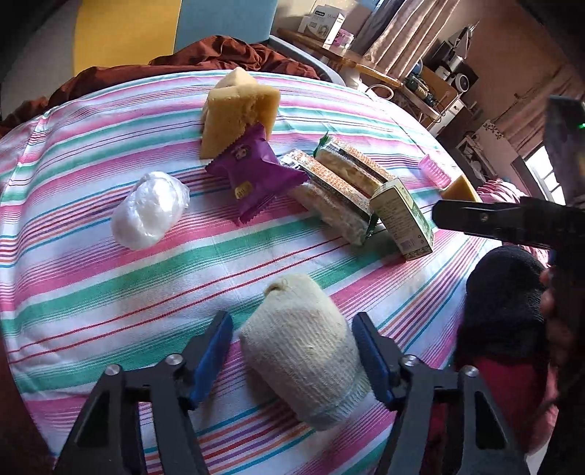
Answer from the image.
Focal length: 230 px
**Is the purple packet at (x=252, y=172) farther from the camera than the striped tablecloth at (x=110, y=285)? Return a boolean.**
True

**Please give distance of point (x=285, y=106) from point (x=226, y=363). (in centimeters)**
31.1 cm.

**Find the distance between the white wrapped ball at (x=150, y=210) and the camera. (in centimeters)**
9.6 cm.

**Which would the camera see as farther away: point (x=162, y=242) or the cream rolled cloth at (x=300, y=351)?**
Point (x=162, y=242).

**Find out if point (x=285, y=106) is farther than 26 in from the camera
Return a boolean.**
False

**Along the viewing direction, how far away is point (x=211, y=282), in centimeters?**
12.9 cm.

